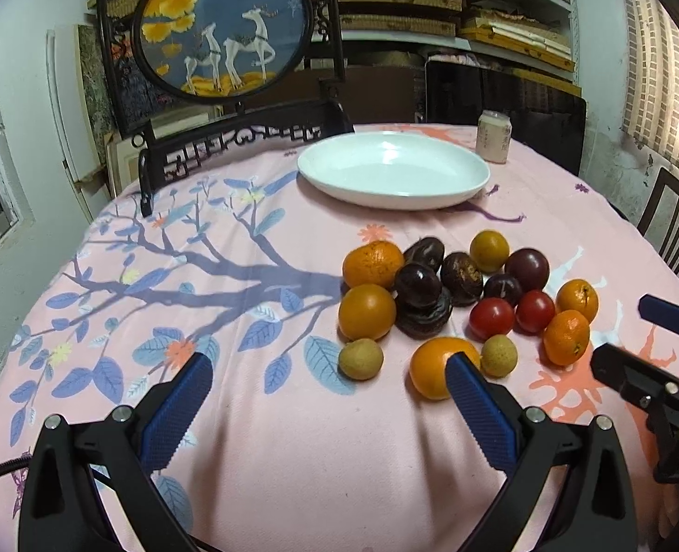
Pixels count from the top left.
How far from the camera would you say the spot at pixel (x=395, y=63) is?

99 cm.

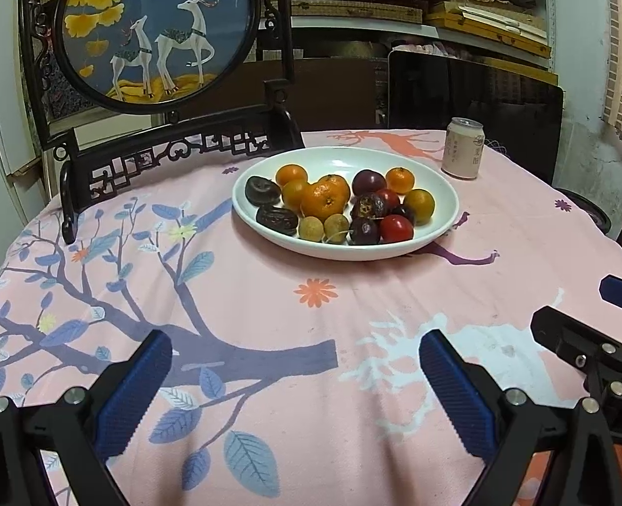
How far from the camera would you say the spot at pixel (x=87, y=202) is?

38 cm.

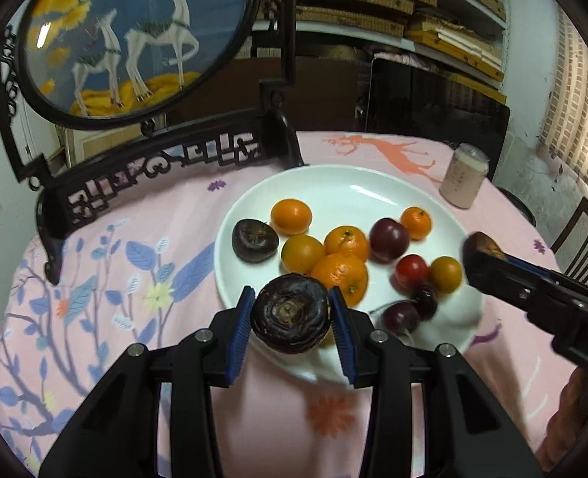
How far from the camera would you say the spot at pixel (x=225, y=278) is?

17 cm.

